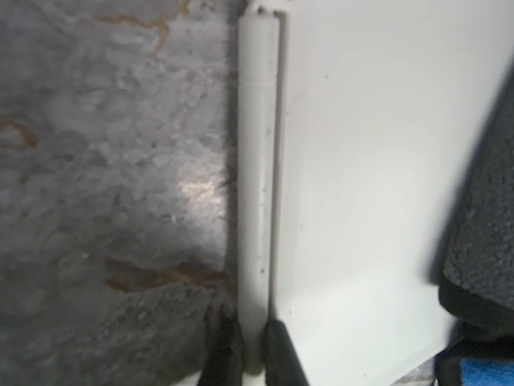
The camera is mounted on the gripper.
Which way the white stylus seen at column 259, row 175 moves to reach the drawing tablet seen at column 362, row 122, left or right in the image: right.
The vertical direction in the image that takes the gripper away from the drawing tablet seen at column 362, row 122 is down.
Gripper direction (vertical, image) to get away from the white stylus seen at column 259, row 175: down.
